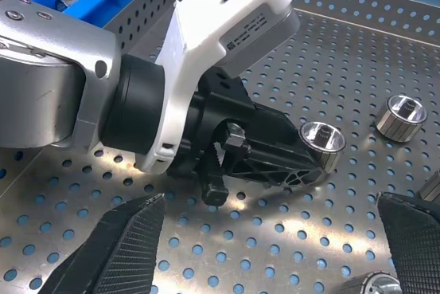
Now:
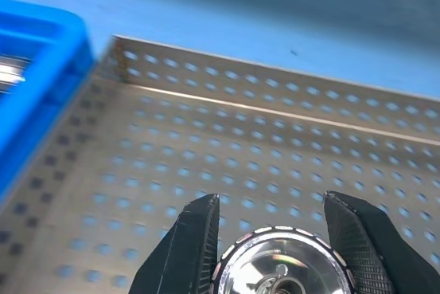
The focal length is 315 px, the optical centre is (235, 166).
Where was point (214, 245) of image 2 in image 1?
on the gripper
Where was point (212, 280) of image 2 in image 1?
on the gripper
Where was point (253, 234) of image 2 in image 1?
moved
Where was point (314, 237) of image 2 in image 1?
moved
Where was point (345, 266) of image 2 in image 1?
on the gripper
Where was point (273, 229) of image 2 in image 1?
moved
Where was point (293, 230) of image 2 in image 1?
moved
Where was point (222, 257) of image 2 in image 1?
on the gripper
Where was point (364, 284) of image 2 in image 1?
on the gripper
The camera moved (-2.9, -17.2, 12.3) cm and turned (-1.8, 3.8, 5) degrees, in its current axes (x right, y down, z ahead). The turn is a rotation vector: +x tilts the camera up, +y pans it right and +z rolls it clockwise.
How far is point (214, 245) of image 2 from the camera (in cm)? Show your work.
In image 1: it moves with the camera, so can't triangulate
Estimated depth: about 8.4 cm
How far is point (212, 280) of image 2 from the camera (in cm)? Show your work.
In image 1: it moves with the camera, so can't triangulate
Estimated depth: about 7.9 cm
